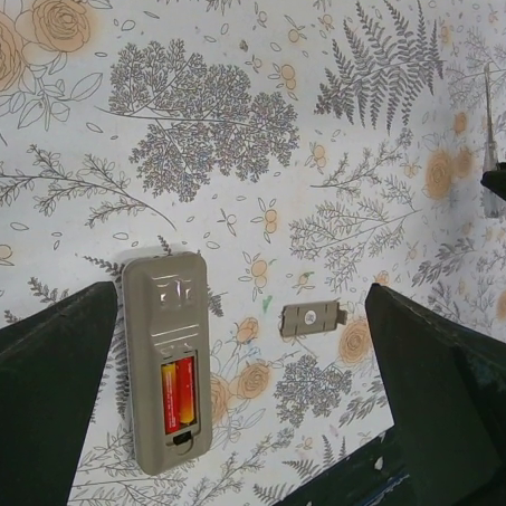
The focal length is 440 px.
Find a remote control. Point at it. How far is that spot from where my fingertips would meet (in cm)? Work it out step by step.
Where the fingertips would meet: pixel (241, 295), depth: about 14.9 cm
Remote control: pixel (163, 306), depth: about 24.1 cm
Forward = object depth - fingertip depth = 24.1 - 14.9 = 9.2 cm
Right of the fingertips: about -4.4 cm
Down from the fingertips: about 1.7 cm
Straight-line distance = sqrt(forward^2 + right^2 + down^2) = sqrt(9.2^2 + (-4.4)^2 + 1.7^2) = 10.3 cm
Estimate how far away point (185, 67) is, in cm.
24.9
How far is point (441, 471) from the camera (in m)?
0.094
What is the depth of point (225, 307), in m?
0.290
